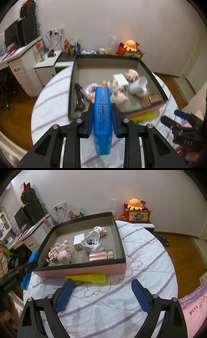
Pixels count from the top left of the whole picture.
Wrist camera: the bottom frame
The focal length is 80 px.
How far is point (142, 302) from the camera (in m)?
0.071
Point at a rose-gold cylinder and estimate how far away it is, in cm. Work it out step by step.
Position in the image: (101, 255)
Endpoints: (88, 256), (113, 253)
Span in the image = sqrt((113 - 88)^2 + (256 - 253)^2) = 25 px
Real span: about 5.2 cm
Distance from the camera = focal length * real span / span in the image = 80 * 5.2 / 25 = 16.6 cm
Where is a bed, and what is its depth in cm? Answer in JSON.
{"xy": [135, 273], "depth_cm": 17.5}
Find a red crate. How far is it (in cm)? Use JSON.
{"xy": [137, 213], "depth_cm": 77.4}
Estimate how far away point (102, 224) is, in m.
0.314
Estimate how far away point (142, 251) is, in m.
0.208
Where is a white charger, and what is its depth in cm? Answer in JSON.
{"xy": [78, 242], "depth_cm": 24.2}
